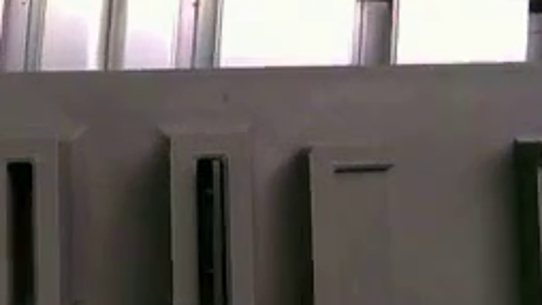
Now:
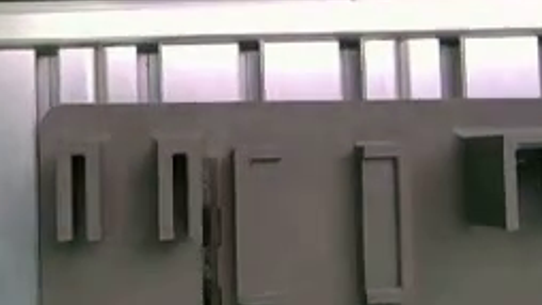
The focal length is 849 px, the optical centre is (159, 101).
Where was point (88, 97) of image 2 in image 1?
[88, 45]
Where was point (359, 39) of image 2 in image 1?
out of view
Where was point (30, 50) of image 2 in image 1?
out of view
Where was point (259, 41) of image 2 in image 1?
out of view
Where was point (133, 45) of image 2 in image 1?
out of view
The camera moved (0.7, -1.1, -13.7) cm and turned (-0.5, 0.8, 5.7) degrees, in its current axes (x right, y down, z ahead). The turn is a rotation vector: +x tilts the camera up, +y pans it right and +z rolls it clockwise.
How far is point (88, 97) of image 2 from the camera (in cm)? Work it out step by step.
Same point in image 1: (88, 45)
Lens distortion: small
With the camera's turn undone = (88, 45) rotated by (0.5, -0.8, -5.7) degrees = (70, 45)
Disparity in y = 45 - 97 = -52 px
Pixels from centre = 45 - 101 = -56 px
Depth = (focal length * move down - pixels from centre * move ahead) / disparity = (849 * (-1.1) - (-56) * (-13.7)) / (-52) = (-933.9 - 767.2) / (-52) = -1701.1 / (-52) = 32.7 cm
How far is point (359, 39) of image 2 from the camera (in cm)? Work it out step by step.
Same point in image 1: out of view, so can't triangulate
Estimated depth: about 33.3 cm
